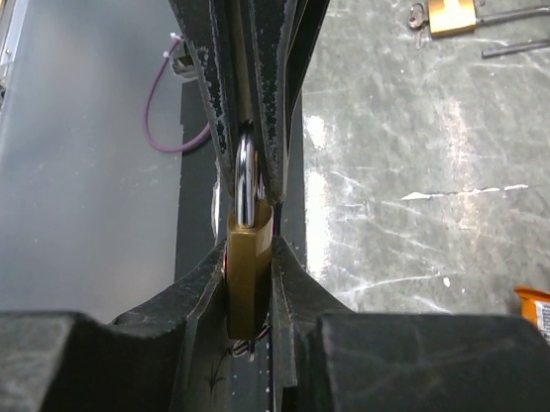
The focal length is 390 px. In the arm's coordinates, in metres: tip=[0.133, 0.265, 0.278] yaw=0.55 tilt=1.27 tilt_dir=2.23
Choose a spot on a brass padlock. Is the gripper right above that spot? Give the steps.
Brass padlock: pixel (250, 258)
Going straight down, the gripper lands at: (353, 308)
Offset right in the image ~ 0.017 m (measured parallel to the ground, though from here the point appears left of the landing spot)
Offset up in the image ~ -0.015 m (measured parallel to the ground, though from here the point appears above the landing spot)
Image right, in the arm's axes = (cos(yaw), sin(yaw)) = (cos(0.55), sin(0.55)) = (0.853, 0.523)
Image up, in the arm's axes = (-sin(yaw), cos(yaw)) = (-0.523, 0.853)
Move = offset right * image right + offset up * image up = 0.017 * (0.853, 0.523) + (-0.015) * (-0.523, 0.853) = (0.022, -0.004) m
Target = tip + move = (0.133, 0.265) + (0.022, -0.004) = (0.155, 0.261) m
Distance to move = sqrt(0.022**2 + (-0.004)**2) = 0.022 m
Lined up (within 0.02 m)? 0.022 >= 0.02, so no
